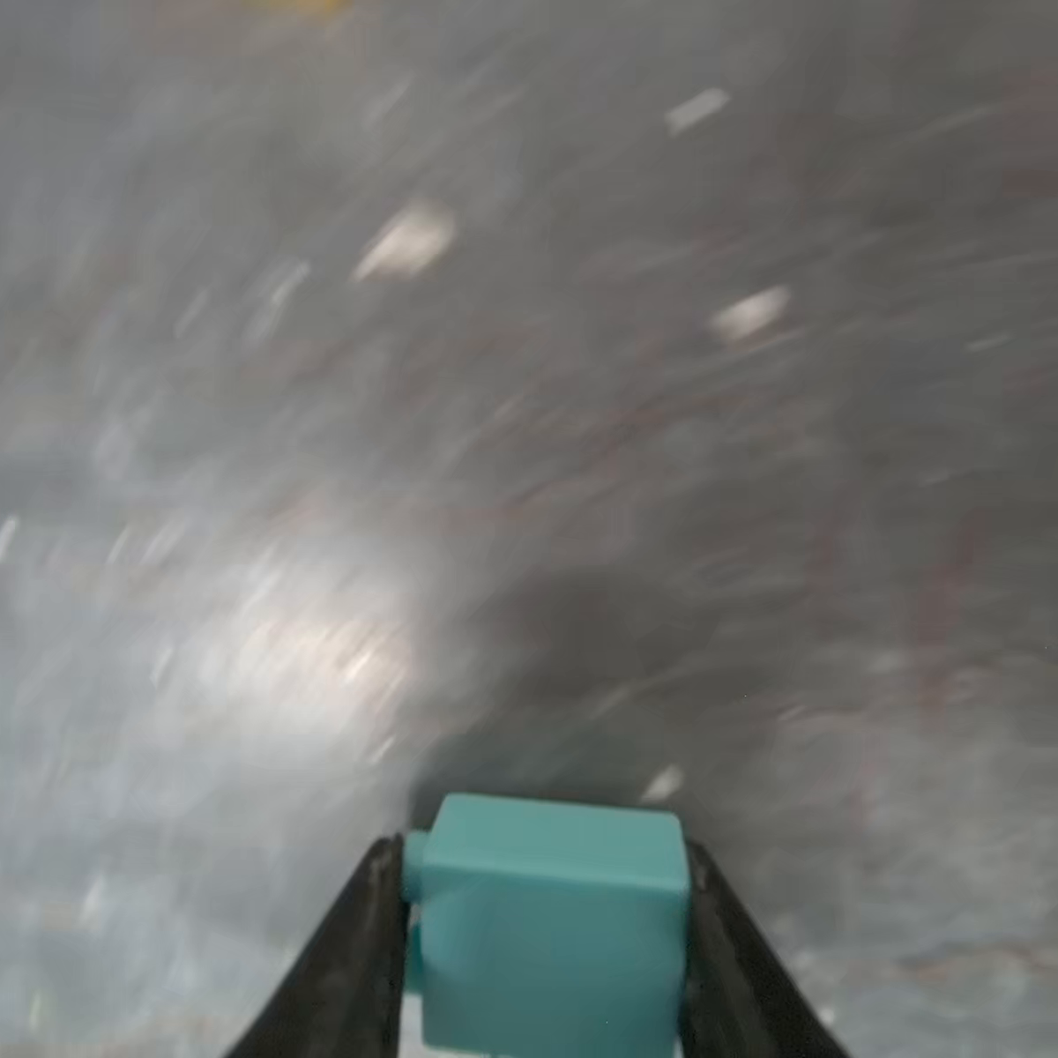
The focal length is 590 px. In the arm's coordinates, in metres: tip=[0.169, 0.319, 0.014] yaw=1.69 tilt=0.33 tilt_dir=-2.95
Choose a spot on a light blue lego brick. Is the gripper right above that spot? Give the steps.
Light blue lego brick: at (550, 926)
Where the gripper would land: (551, 867)
Gap right in the picture ≈ 0.000 m
Gap up in the picture ≈ 0.003 m
Picture right, in the arm's axes = (cos(yaw), sin(yaw)) = (cos(1.69), sin(1.69)) = (-0.119, 0.993)
Picture up, in the arm's axes = (-sin(yaw), cos(yaw)) = (-0.993, -0.119)
Move = gap right × picture right + gap up × picture up = 0.000 × (-0.119, 0.993) + 0.003 × (-0.993, -0.119) = (-0.003, 0.000) m
New position = tip + move = (0.169, 0.319) + (-0.003, 0.000) = (0.166, 0.319) m
Distance to move = √((-0.003)² + 0.000²) = 0.003 m
Lined up (within 0.02 m)? 0.003 < 0.02, so yes
